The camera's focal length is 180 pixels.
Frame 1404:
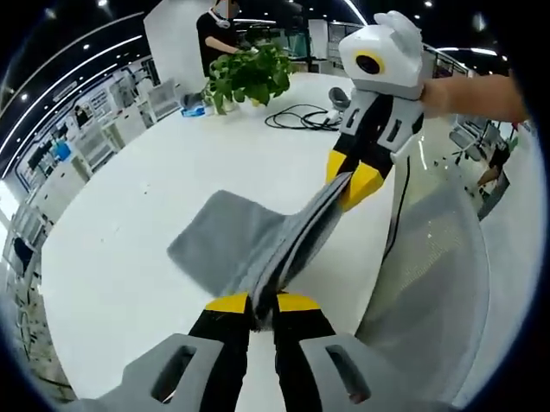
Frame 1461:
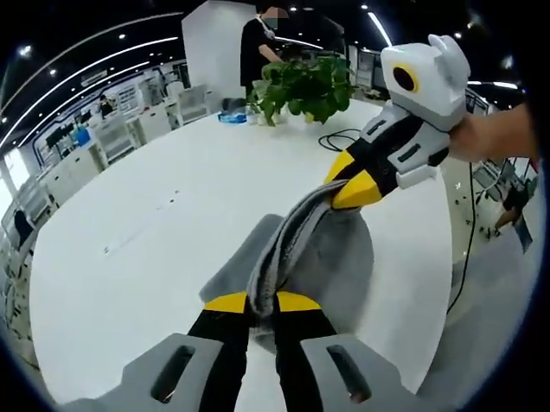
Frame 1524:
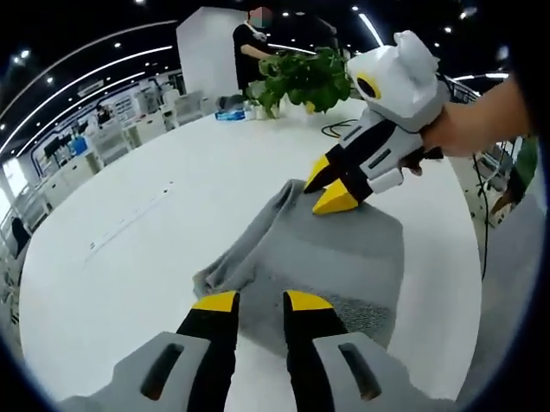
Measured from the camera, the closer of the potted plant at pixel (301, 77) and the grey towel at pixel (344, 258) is the grey towel.
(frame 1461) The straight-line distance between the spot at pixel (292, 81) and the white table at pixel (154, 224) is 57.1 centimetres.
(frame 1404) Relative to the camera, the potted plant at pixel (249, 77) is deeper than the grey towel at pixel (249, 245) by 22.0 centimetres.
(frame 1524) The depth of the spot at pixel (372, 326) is 12.4 centimetres.
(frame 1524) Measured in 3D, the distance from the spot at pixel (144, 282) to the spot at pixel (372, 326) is 26.3 centimetres.
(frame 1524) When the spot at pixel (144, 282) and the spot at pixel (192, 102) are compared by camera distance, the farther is the spot at pixel (192, 102).
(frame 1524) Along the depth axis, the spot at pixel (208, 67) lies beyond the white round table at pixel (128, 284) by 205.8 centimetres.
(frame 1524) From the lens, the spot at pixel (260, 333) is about 13.7 centimetres away.
